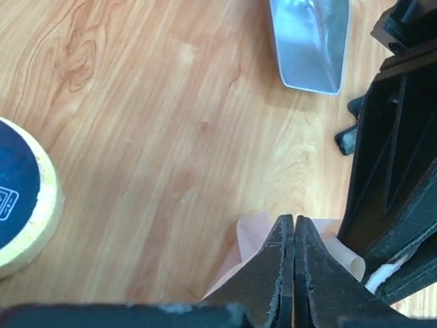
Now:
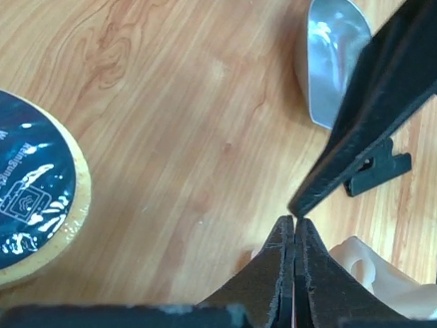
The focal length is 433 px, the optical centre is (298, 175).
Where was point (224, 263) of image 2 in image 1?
[211, 236]
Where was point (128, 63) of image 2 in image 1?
[95, 63]
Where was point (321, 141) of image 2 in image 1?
[307, 104]
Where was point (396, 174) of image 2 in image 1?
hidden
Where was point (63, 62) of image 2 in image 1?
[33, 73]
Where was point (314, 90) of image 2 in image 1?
[290, 55]
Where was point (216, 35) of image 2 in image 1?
[181, 20]
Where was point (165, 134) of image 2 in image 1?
[138, 123]
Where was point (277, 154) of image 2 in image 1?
[258, 124]
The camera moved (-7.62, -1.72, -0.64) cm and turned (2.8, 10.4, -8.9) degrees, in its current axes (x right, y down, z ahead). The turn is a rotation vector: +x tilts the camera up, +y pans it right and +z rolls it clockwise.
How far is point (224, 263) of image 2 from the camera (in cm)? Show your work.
In image 1: (211, 236)
Lens distortion: small
With the camera's turn undone = (211, 236) rotated by (-2.8, -10.4, 8.9) degrees = (114, 240)
Shift in x = 114 − 224 = -110 px
Pixels from centre = 114 − 298 = -184 px
Depth = (focal length × move right − pixels from centre × move ahead) / shift = (433 × (-7.62) − (-184) × (-0.64)) / (-110) = (-3299.46 − 117.76) / (-110) = -3417.22 / (-110) = 31.1 cm
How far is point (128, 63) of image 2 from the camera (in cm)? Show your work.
In image 1: (95, 63)
Lens distortion: small
With the camera's turn undone = (95, 63) rotated by (-2.8, -10.4, 8.9) degrees = (14, 36)
Shift in x = 14 − 128 = -114 px
Pixels from centre = 14 − 298 = -284 px
Depth = (focal length × move right − pixels from centre × move ahead) / shift = (433 × (-7.62) − (-284) × (-0.64)) / (-114) = (-3299.46 − 181.76) / (-114) = -3481.22 / (-114) = 30.5 cm
